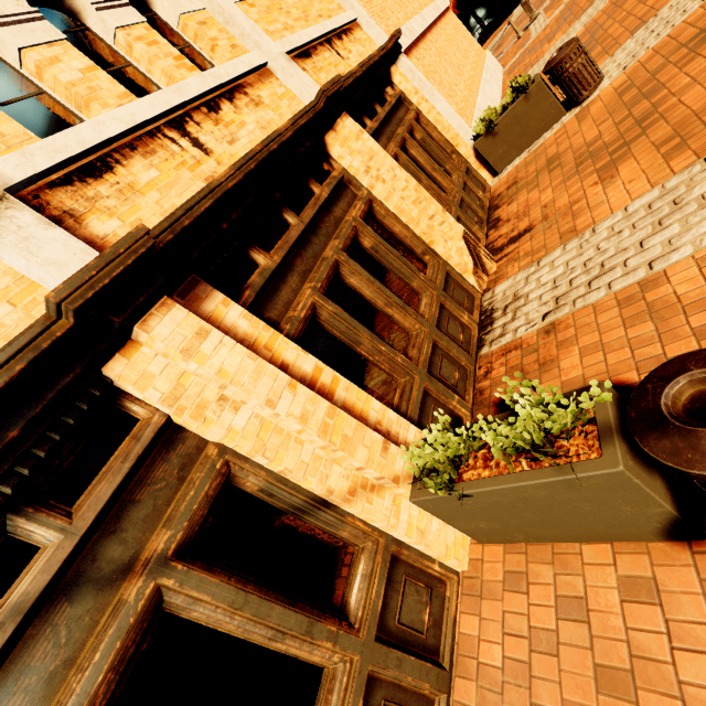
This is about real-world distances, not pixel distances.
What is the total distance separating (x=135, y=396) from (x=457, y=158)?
7.89 m

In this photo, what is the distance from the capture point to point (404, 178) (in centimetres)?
490

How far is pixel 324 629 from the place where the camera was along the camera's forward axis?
2.26 metres

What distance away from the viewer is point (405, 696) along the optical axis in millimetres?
2430

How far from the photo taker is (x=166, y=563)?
1.93 metres

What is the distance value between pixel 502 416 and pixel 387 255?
2740mm

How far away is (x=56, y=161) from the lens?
7.44 ft

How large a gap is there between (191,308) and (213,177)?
1.38 metres

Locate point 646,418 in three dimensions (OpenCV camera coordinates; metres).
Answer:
(1.35, 0.30, 1.62)

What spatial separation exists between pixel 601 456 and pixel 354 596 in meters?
1.90

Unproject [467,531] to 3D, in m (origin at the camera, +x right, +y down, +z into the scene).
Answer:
(0.90, 1.40, 2.78)

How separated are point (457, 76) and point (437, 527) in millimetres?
11719

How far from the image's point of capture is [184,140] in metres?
3.07

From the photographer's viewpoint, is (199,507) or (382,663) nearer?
(199,507)

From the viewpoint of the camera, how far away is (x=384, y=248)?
4.47 meters

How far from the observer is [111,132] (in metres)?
2.59

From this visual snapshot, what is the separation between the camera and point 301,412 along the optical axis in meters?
2.47

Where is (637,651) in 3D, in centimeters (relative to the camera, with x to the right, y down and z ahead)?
(153, 160, 190)

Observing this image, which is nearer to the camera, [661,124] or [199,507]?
[199,507]

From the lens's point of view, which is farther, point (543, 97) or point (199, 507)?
point (543, 97)

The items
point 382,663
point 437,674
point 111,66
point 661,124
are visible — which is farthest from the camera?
point 661,124

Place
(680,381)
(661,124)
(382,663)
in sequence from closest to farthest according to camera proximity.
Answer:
1. (680,381)
2. (382,663)
3. (661,124)

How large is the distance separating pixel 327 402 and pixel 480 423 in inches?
42.7
